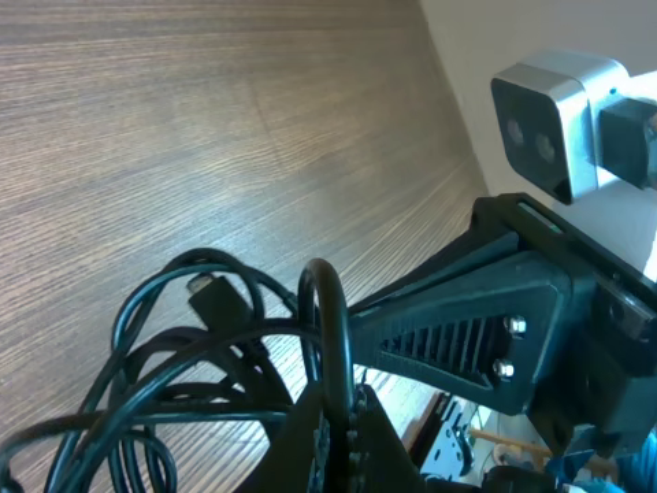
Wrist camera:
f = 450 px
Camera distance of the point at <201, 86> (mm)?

391 mm

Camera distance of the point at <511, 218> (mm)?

175 mm

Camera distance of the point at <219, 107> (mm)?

400 mm

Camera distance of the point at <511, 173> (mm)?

786 mm

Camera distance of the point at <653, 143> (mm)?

115 mm

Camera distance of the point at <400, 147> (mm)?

614 mm

